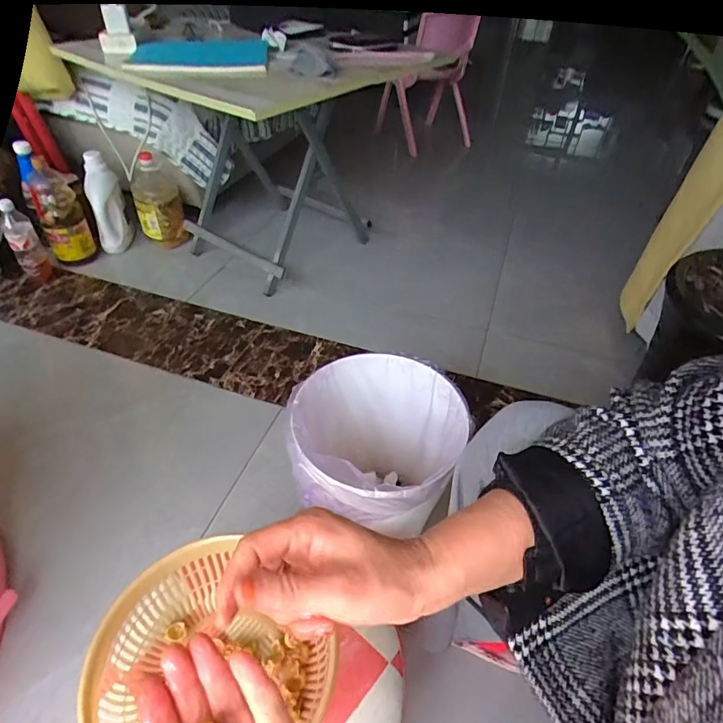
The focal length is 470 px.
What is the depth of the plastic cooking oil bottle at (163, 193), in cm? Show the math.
Opposite edges: (144, 150), (170, 248)
Real span ≈ 30.3 cm
Span in the image = sqrt((170 - 144)^2 + (248 - 150)^2) = 101 px
Depth = focal length * real span / span in the image = 470 * 30.3 / 101 = 141.0 cm
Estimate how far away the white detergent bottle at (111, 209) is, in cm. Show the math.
Opposite edges: (91, 150), (122, 252)
Real span ≈ 31.1 cm
Span in the image = sqrt((122 - 91)^2 + (252 - 150)^2) = 107 px
Depth = focal length * real span / span in the image = 470 * 31.1 / 107 = 136.6 cm
